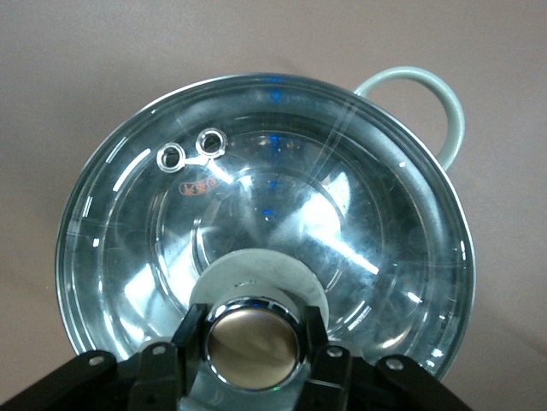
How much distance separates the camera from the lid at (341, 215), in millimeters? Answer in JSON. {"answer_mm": 213}
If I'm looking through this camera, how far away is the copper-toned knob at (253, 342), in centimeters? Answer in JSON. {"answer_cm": 13.5}
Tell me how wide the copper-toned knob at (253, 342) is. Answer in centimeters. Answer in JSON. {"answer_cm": 3.7}
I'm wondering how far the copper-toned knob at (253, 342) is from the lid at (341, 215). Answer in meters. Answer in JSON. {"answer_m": 0.106}
